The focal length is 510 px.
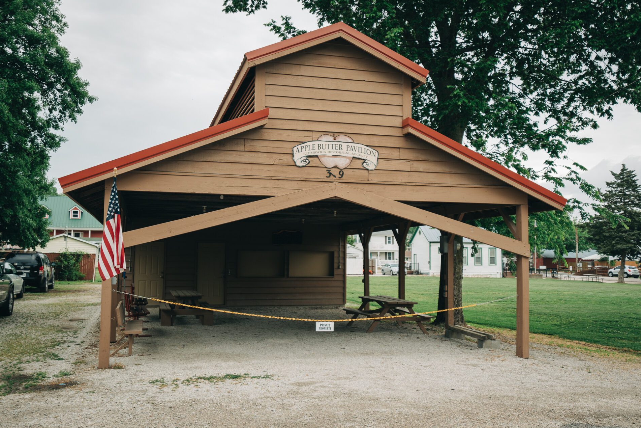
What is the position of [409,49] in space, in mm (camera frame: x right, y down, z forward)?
(2291, -4223, 13169)

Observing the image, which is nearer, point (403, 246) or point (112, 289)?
point (112, 289)

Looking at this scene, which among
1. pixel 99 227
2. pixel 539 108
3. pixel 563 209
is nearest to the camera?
pixel 563 209

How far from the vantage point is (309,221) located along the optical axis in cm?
1686

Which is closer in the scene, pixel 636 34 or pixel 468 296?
pixel 636 34

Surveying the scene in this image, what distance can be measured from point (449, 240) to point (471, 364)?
385cm

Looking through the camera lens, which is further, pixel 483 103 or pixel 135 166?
pixel 483 103

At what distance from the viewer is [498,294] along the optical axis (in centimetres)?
2417

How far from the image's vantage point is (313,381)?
6955mm

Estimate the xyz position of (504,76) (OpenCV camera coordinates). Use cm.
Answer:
(480, -358, 1337)

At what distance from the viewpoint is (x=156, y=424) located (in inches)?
198

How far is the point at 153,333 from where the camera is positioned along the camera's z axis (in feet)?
36.3

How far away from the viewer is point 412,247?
184ft

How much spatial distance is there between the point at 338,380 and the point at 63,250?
36.7 meters

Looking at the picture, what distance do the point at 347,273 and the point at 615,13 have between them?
39.7 metres

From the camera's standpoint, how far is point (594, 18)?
1240 cm

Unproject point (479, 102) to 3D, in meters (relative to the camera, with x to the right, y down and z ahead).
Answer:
(3.69, -2.58, 11.89)

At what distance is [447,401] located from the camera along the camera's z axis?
6088 millimetres

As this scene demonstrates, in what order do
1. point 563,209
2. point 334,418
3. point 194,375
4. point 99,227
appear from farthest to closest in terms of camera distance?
point 99,227 > point 563,209 > point 194,375 > point 334,418

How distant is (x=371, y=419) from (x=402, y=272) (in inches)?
375

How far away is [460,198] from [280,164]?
129 inches

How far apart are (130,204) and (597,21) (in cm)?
1219

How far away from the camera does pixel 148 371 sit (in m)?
7.35
